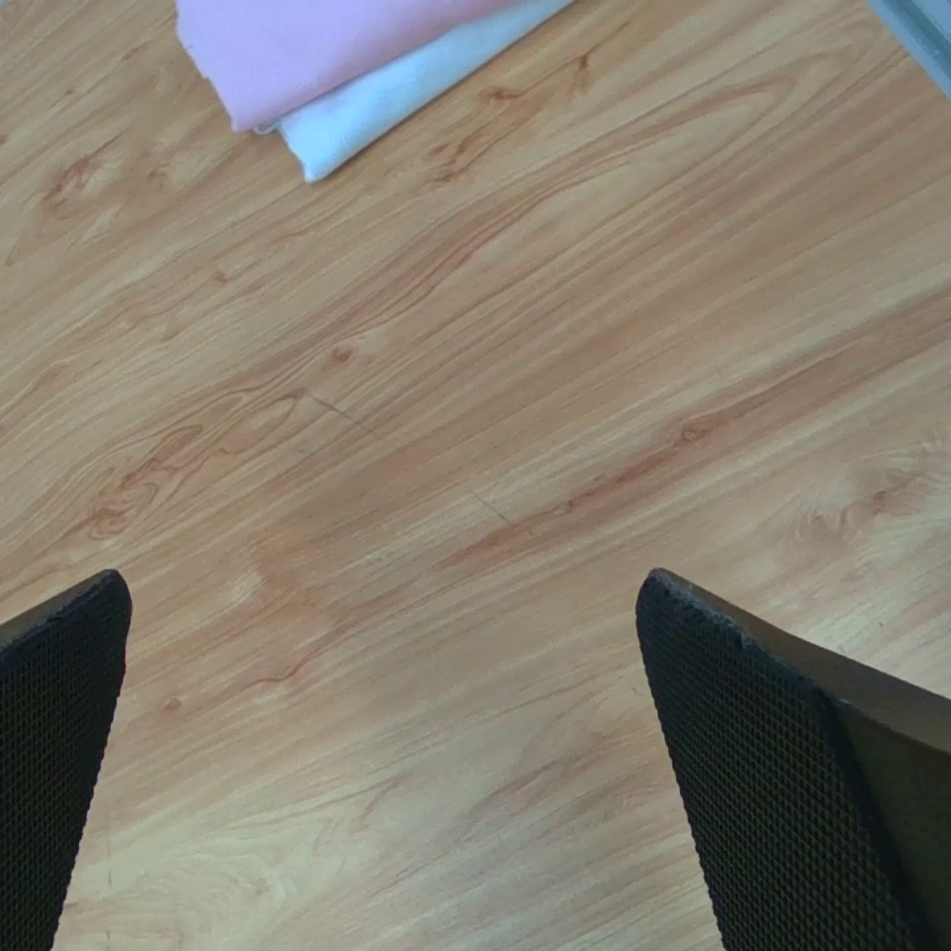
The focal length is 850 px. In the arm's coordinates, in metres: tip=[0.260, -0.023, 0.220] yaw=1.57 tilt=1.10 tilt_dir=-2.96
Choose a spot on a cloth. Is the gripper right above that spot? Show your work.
Cloth: pixel (340, 123)
Where the gripper would land: (574, 608)
Gap right in the image ≈ -0.093 m
Gap up in the image ≈ 0.223 m
Image right, in the arm's axes = (cos(yaw), sin(yaw)) = (cos(1.57), sin(1.57)) = (0.001, 1.000)
Image up, in the arm's axes = (-sin(yaw), cos(yaw)) = (-1.000, 0.001)
Move = gap right × image right + gap up × image up = -0.093 × (0.001, 1.000) + 0.223 × (-1.000, 0.001) = (-0.223, -0.093) m
Target = tip + move = (0.260, -0.023) + (-0.223, -0.093) = (0.037, -0.116) m
Length of the move = √((-0.223)² + (-0.093)²) = 0.242 m
Lined up (within 0.02 m)? 0.242 ≥ 0.02, so no
